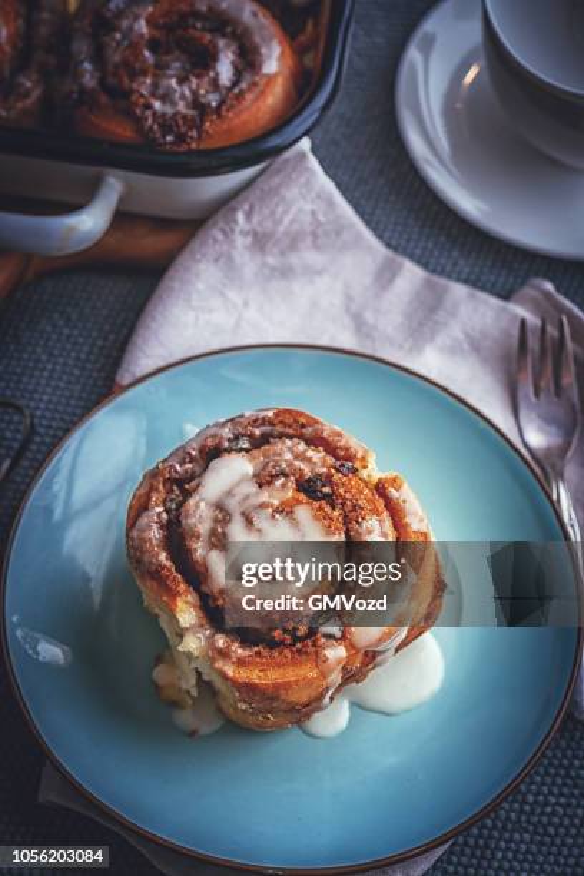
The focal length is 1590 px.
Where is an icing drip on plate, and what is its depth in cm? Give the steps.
Position in the image: (385, 687)
Edge pixels: (307, 733), (441, 656)
Span in pixels = sqrt((441 - 307)**2 + (733 - 656)**2) = 155 px
True span ~ 5.0 cm
Distance from the camera = focal length * true span / span in pixels = 1590 * 5.0 / 155 = 51.3 cm
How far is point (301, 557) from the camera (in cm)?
49.5
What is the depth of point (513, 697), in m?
0.508
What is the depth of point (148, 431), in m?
0.549
